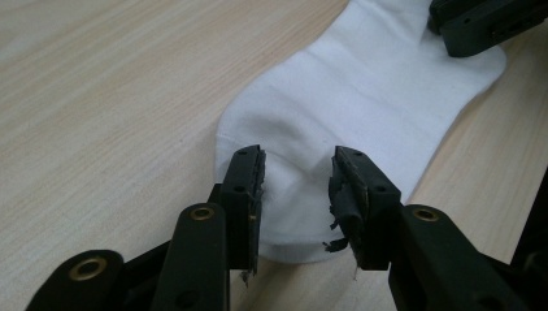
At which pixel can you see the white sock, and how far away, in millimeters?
(361,111), 129 millimeters

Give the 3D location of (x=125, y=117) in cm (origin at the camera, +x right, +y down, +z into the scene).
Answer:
(-6.6, -1.7, 12.5)

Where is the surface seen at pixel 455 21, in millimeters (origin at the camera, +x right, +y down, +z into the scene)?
(97, -72, 150)

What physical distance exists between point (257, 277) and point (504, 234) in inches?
4.46

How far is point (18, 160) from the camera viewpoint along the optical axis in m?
0.110

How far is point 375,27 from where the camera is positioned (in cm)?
16.2

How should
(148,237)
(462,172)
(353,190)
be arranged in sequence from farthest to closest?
(462,172) > (148,237) > (353,190)

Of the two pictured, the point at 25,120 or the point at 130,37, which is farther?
the point at 130,37

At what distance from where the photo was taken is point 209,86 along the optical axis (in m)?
0.138

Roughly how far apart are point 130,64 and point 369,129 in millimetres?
117

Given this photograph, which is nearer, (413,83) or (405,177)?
(405,177)

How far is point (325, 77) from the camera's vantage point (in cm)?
13.4

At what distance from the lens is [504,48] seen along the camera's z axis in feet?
0.609

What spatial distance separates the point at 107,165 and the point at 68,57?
62 mm

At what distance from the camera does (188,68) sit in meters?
0.141

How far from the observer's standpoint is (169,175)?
0.116 metres

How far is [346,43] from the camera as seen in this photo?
0.153 m

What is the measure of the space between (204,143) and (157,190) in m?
0.027
